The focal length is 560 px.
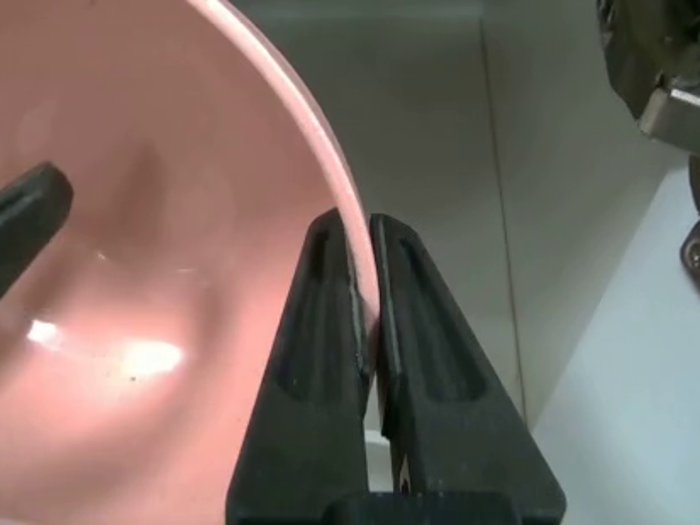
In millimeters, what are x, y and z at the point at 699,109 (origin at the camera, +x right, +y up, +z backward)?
(84, 37, -137)

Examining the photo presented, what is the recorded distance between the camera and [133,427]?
0.156 meters

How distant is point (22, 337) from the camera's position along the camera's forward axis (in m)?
0.160

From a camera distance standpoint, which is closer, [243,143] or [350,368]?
[350,368]

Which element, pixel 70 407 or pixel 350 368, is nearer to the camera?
pixel 350 368

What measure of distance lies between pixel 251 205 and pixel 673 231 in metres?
0.119

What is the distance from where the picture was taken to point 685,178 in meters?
0.155

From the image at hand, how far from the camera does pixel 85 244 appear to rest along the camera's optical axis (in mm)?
163

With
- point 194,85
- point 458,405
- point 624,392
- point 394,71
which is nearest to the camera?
point 458,405

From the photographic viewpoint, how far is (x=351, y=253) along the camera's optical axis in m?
0.099

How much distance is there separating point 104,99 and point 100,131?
1.0 cm

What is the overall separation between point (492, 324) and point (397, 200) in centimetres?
14.5

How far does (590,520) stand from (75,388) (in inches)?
8.15

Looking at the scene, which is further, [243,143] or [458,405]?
[243,143]

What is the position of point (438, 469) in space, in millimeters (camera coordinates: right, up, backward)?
(11, -27, -74)

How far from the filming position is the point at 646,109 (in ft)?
0.485

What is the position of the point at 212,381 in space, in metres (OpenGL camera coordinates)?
(-0.039, -0.033, -0.154)

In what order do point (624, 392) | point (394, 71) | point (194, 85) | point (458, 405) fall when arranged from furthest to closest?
point (394, 71) → point (624, 392) → point (194, 85) → point (458, 405)

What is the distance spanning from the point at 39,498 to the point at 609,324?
7.59 inches

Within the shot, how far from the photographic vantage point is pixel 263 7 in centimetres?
67.2

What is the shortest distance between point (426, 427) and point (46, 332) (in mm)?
133

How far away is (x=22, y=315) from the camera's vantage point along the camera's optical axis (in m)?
0.161

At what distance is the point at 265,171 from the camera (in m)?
0.134
